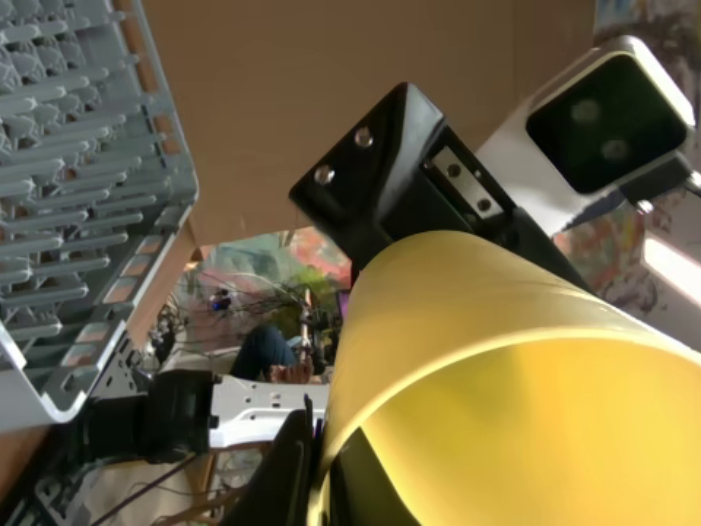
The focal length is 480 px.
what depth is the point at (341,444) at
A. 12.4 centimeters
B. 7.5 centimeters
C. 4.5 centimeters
B

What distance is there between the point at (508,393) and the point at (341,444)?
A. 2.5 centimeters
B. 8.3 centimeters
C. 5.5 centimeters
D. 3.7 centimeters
B

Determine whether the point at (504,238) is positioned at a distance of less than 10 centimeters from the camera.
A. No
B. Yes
A

